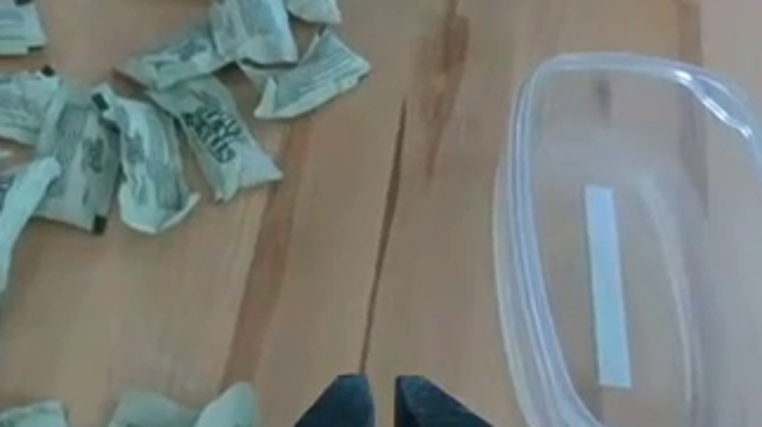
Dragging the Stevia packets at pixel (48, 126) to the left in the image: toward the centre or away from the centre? Away from the centre
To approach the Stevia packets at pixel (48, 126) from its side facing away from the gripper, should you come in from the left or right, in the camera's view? Left
